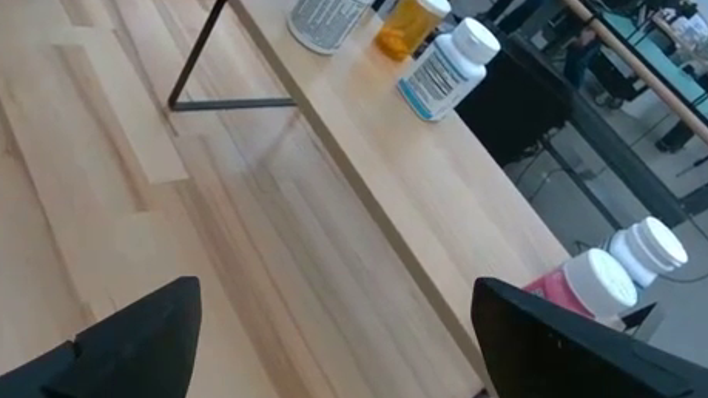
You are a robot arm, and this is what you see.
Is it the spot at 193,110 or the spot at 77,127 that's farther from the camera? Reply in plain English. The spot at 193,110 is deeper.
Please tell me whether the spot at 259,182 or the spot at 625,347 is farther from the camera. Reply in plain English. I'd go with the spot at 259,182.
The spot at 352,116 or the spot at 165,378, which one's closer? Reply in plain English. The closer one is the spot at 165,378.
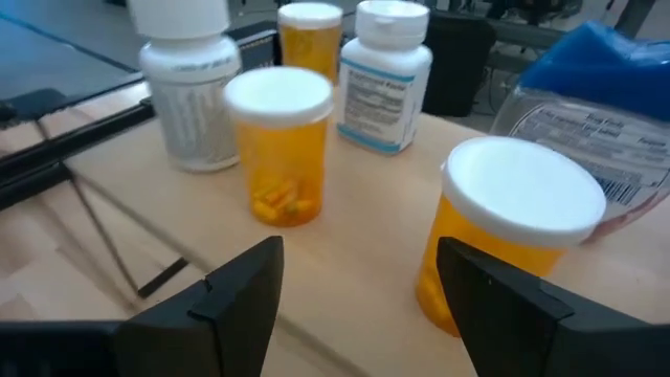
Is it the spot at 246,156 or the spot at 59,90 that's farther from the camera? Reply in plain English. The spot at 59,90 is deeper.
Please tell me whether the spot at 138,154 or the spot at 412,221 is farther from the camera. Reply in plain English. I'd go with the spot at 138,154.
The spot at 201,207 or the spot at 525,224, which one's closer? Reply in plain English. The closer one is the spot at 525,224.
